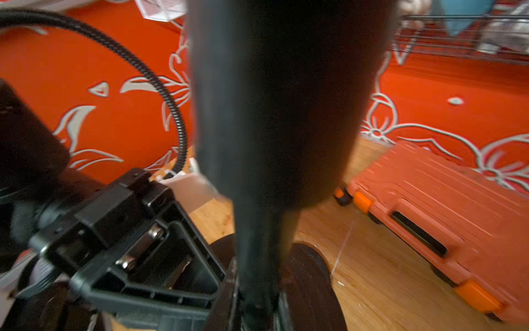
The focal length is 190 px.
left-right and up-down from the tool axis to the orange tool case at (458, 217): right by 13in / down by 5in
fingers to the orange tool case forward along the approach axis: 7in
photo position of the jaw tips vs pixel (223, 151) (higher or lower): lower
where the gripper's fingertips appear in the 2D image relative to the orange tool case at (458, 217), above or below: below
